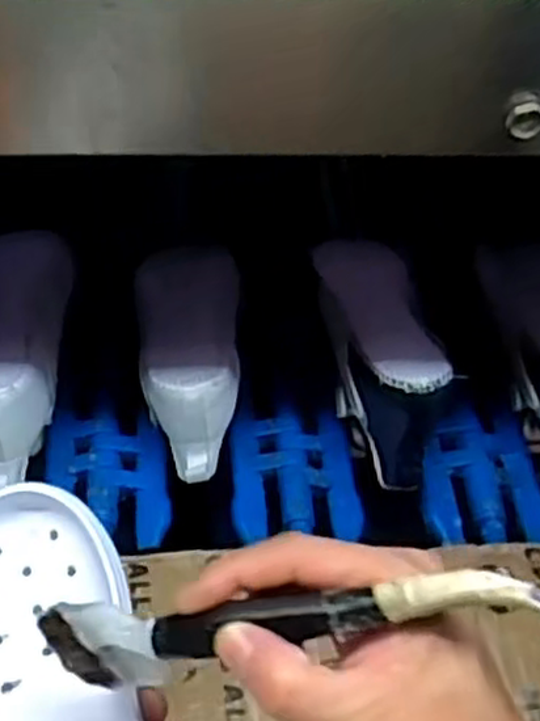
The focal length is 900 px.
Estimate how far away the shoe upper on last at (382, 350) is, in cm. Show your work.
Opposite edges: (357, 240), (415, 490)
Actual size ≈ 19.6 cm
Apparent size = √((415 − 357)² + (490 − 240)²) = 257 px
Depth = focal length × actual size ÷ apparent size = 900 × 19.6 ÷ 257 = 68.6 cm
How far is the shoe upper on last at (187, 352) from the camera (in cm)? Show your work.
Opposite edges: (187, 248), (190, 483)
Actual size ≈ 17.6 cm
Apparent size = √((190 − 187)² + (483 − 248)²) = 235 px
Depth = focal length × actual size ÷ apparent size = 900 × 17.6 ÷ 235 = 67.4 cm
